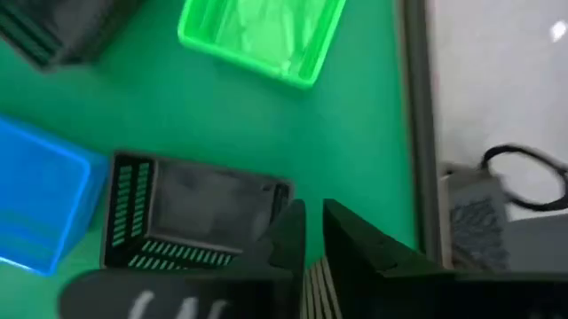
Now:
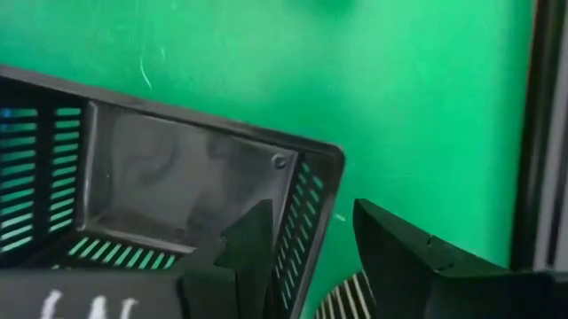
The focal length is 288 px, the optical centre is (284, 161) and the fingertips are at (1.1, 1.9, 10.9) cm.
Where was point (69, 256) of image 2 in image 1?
[143, 250]
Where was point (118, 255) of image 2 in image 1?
[170, 250]
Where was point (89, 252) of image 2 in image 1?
[153, 248]
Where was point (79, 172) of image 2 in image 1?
[146, 200]
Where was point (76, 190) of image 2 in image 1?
[144, 212]
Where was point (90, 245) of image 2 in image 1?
[153, 244]
